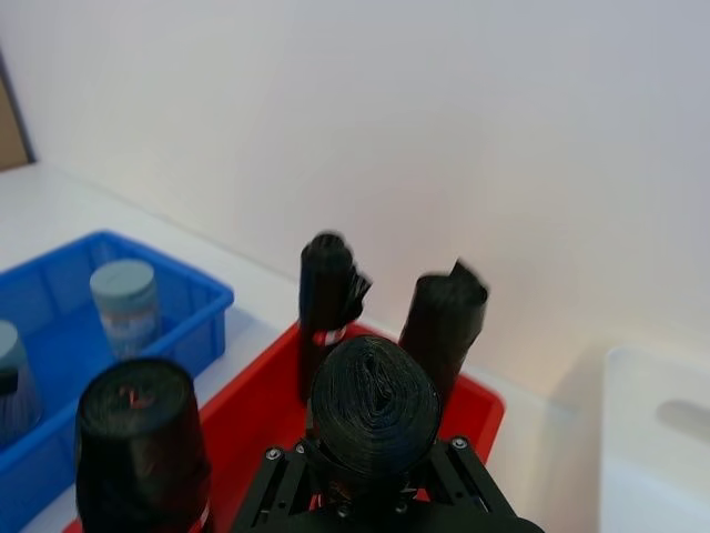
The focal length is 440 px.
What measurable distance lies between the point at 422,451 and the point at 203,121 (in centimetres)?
46.2

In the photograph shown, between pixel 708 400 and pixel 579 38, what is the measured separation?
0.897 feet

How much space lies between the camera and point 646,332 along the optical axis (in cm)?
34.9

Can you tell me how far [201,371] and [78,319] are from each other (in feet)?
0.468

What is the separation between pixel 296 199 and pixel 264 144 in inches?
2.56

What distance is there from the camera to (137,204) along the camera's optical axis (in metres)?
0.621

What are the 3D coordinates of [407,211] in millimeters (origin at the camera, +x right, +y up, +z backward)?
(51, 52, -407)

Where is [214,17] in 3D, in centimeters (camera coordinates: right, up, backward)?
(-13.2, 24.0, -41.5)

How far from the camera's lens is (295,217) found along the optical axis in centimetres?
47.9

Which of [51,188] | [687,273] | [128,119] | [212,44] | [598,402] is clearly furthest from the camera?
[51,188]

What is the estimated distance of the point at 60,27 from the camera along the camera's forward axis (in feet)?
1.738

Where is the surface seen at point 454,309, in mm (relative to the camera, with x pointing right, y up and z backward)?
(61, -25, -262)

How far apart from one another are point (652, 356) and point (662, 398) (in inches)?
1.46

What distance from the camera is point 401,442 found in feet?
0.376

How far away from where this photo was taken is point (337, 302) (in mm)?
310

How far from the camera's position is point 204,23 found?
424 millimetres

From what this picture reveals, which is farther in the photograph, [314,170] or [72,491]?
[314,170]

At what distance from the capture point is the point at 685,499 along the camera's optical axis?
347mm

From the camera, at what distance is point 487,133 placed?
1.116 feet

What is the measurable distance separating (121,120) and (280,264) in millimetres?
279

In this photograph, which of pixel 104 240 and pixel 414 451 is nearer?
pixel 414 451

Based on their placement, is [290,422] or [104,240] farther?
[104,240]

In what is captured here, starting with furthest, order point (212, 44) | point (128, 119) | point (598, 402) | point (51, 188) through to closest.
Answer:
point (51, 188) → point (128, 119) → point (212, 44) → point (598, 402)
